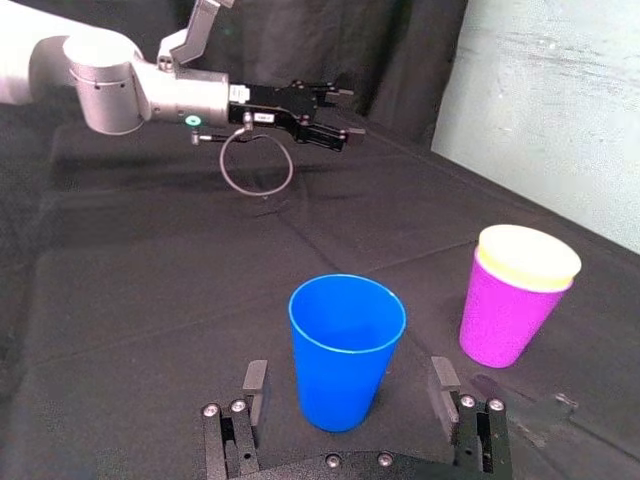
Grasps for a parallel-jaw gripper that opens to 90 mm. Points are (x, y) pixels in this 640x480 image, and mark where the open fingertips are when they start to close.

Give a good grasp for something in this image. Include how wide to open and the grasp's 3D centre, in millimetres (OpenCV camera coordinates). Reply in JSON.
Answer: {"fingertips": [[455, 262], [579, 310]], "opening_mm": 85, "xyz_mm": [134, 27, 277]}

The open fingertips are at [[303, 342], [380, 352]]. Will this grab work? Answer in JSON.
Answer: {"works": false, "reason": "too_narrow"}

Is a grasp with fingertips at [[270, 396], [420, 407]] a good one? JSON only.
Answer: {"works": false, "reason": "slips"}

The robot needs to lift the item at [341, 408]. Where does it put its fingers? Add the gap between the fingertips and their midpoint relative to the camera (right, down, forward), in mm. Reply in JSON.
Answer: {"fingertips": [[270, 335], [415, 359]], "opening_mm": 85, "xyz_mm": [10, 59, 229]}

